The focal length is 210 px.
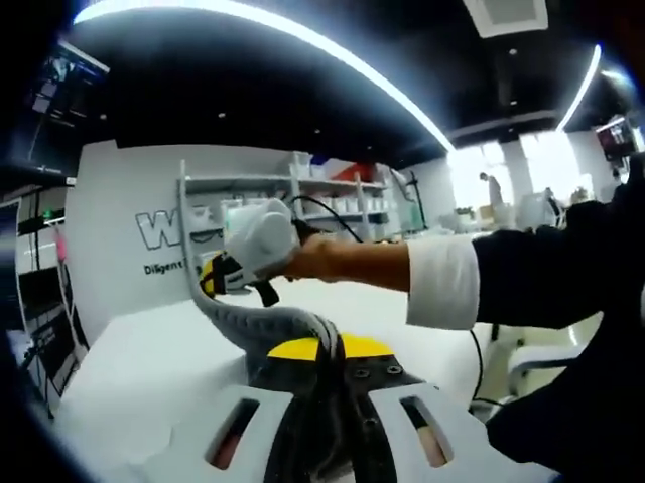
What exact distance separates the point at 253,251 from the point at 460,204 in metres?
6.10

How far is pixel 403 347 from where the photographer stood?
32.2 centimetres

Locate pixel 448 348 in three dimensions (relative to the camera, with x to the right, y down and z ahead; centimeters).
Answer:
(20.3, 17.9, 27.4)

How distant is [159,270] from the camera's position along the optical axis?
2.06 meters

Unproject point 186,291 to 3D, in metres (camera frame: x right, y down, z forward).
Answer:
(-1.795, 0.662, 2.281)

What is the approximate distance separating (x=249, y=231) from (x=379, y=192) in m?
5.42

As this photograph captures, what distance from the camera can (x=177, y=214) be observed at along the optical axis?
7.566 feet

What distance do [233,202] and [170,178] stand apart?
113.5cm

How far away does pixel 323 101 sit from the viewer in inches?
105.49

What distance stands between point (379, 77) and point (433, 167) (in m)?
4.38

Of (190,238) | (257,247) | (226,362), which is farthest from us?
(190,238)

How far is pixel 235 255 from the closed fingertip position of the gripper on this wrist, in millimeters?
127

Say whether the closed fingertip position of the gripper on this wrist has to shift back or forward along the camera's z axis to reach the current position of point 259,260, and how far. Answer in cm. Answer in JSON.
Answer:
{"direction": "forward", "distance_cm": 8.7}

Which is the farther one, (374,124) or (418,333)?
(374,124)

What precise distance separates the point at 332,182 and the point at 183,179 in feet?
7.76

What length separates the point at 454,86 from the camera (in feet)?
7.67

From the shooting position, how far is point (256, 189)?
314.2 centimetres

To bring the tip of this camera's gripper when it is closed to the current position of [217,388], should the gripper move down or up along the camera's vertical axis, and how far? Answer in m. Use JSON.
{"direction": "down", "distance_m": 0.194}

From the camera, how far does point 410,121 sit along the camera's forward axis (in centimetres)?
355.0

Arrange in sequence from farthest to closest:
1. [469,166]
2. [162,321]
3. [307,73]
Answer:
[469,166], [307,73], [162,321]

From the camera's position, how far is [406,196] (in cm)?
208.3

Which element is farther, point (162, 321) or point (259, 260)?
point (162, 321)

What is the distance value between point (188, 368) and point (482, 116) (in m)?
5.56

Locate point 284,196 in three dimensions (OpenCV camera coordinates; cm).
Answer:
(-69.8, -74.2, 354.0)

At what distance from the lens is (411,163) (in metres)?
5.80

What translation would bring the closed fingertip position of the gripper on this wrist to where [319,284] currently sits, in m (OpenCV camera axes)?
(-0.023, 0.146, 0.812)
